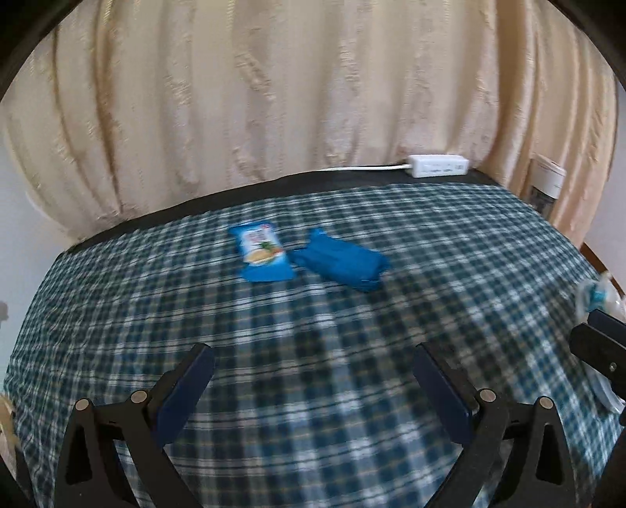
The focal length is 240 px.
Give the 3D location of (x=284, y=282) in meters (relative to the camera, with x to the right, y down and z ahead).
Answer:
(-0.033, 0.008, 0.255)

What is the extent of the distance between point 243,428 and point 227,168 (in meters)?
0.421

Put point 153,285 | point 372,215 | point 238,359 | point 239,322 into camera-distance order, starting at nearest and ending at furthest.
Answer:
point 238,359, point 239,322, point 153,285, point 372,215

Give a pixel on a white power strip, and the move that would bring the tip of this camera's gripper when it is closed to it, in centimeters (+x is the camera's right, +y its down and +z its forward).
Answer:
[438, 166], offset (28.0, -28.0, 32.4)

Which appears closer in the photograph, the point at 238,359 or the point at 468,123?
the point at 238,359

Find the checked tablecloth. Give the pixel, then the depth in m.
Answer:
(313, 332), 0.209 m

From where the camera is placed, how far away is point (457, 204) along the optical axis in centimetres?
37.3

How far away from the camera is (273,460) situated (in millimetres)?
130

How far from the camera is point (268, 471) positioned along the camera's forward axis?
12.4 centimetres

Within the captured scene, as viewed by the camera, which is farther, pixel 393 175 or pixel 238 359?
pixel 393 175

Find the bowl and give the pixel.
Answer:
[597, 297]

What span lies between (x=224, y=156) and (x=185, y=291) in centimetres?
27.1

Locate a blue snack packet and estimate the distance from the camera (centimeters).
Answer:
(260,253), 25.9 centimeters

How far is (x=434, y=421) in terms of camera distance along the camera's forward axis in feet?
0.467

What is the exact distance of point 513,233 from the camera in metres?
0.309

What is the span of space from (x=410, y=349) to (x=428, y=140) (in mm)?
474

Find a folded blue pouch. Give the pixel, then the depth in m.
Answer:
[342,265], 0.239 m

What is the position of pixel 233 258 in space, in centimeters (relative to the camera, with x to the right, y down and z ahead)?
(-10.1, -2.1, 28.9)

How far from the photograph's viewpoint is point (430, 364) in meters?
0.088

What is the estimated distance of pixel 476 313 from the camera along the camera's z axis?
0.685 ft

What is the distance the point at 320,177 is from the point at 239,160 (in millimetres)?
160

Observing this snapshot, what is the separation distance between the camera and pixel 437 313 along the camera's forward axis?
0.215 m
